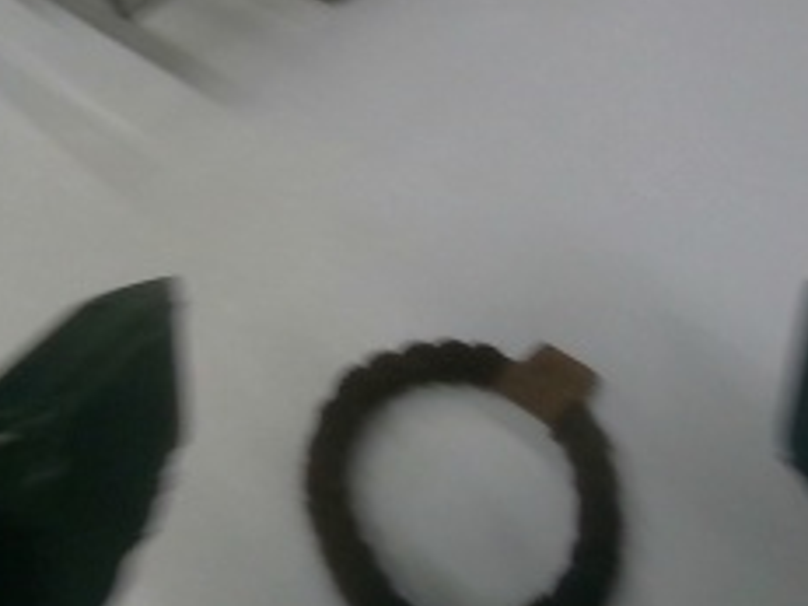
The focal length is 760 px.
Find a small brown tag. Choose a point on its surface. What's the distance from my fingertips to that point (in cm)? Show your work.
Where the fingertips would meet: pixel (468, 324), depth: about 11.2 cm
Small brown tag: pixel (547, 383), depth: about 15.0 cm
Forward = object depth - fingertip depth = 15.0 - 11.2 = 3.8 cm
Right of the fingertips: about 1.9 cm
Down from the fingertips: about 1.4 cm
Total distance = sqrt(forward^2 + right^2 + down^2) = sqrt(3.8^2 + 1.9^2 + 1.4^2) = 4.5 cm
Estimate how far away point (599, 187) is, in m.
0.187
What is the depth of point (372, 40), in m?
0.239
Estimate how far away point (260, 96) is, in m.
0.231
